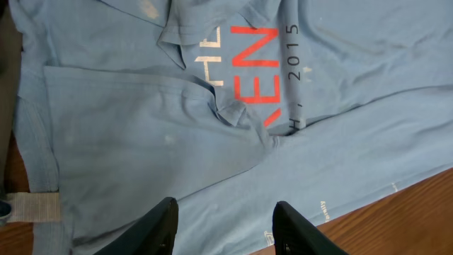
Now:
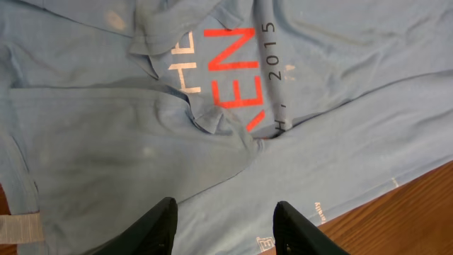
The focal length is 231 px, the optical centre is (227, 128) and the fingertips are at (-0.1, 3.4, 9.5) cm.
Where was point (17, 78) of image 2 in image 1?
[50, 57]
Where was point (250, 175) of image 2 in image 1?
[264, 170]
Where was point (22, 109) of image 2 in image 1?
[53, 87]
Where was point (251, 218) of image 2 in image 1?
[261, 212]
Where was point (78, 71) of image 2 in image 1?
[109, 55]
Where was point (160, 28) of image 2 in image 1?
[196, 19]
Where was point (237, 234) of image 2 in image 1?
[247, 226]
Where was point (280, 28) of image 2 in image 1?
[301, 31]
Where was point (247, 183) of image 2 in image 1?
[260, 177]
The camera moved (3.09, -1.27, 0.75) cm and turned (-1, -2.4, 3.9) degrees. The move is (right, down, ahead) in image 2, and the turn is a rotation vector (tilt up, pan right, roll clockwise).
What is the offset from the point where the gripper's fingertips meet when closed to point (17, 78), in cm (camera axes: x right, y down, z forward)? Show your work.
Match in image 1: (50, 57)
Lens distortion: small
Corrected for the turn = (50, 57) rotated by (1, 2.4, -3.9) degrees = (60, 66)
Shift in x = 60 - 17 = 43 px
Pixels from centre = 60 - 227 = -167 px
Depth = (focal length · move right - pixels from centre · move ahead) / shift = (231 · 3.09 - (-167) · 0.75) / 43 = (713.79 - (-125.25)) / 43 = 839.04 / 43 = 19.5 cm
Right of the camera ≈ -18.0 cm
Down from the camera ≈ -4.2 cm
From the fingertips = (right, down, depth) - fingertips = (-18.0, -4.2, 19.5) - (-0.1, 3.4, 9.5) = (-17.9, -7.6, 10.0) cm
If I closed now, would that point be between the fingertips? no
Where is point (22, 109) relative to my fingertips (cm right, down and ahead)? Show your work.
Match in image 1: (53, 87)
Lens distortion: small
Corrected for the turn = (53, 87) rotated by (1, 2.4, -3.9) degrees = (65, 95)
Shift in x = 65 - 22 = 43 px
Pixels from centre = 65 - 227 = -162 px
Depth = (focal length · move right - pixels from centre · move ahead) / shift = (231 · 3.09 - (-162) · 0.75) / 43 = (713.79 - (-121.5)) / 43 = 835.29 / 43 = 19.4 cm
Right of the camera ≈ -17.5 cm
Down from the camera ≈ -1.6 cm
From the fingertips = (right, down, depth) - fingertips = (-17.5, -1.6, 19.4) - (-0.1, 3.4, 9.5) = (-17.4, -5.0, 9.9) cm
If I closed now, would that point be between the fingertips? no
